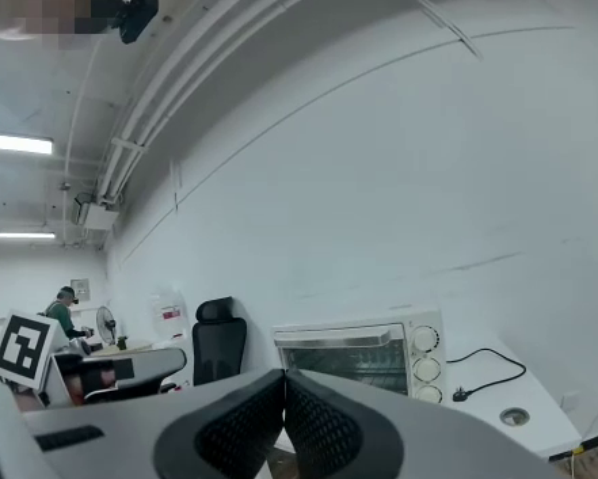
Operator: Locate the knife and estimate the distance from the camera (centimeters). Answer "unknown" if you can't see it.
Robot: unknown
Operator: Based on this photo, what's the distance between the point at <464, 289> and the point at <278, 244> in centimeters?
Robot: Roughly 92.1 cm.
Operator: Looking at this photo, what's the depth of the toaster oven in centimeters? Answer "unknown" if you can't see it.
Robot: Roughly 59.0 cm.
